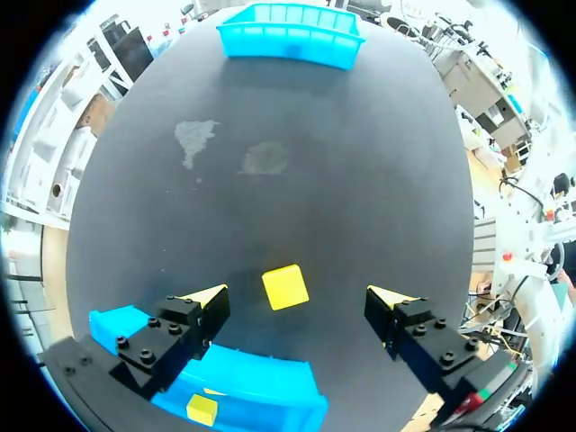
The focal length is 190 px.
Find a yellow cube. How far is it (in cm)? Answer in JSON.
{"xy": [285, 286], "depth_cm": 14.2}
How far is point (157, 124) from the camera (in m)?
0.189
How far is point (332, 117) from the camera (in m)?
0.209
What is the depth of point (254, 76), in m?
0.214
